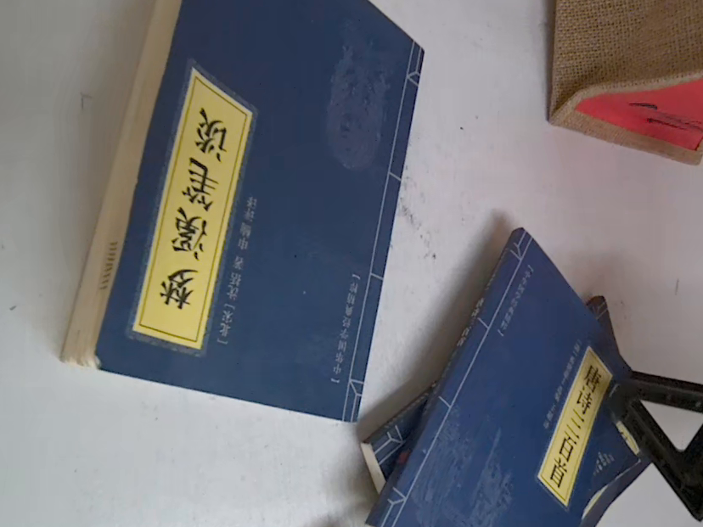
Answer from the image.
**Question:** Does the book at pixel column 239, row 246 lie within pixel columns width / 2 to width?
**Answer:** No

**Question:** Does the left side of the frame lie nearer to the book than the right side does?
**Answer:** Yes

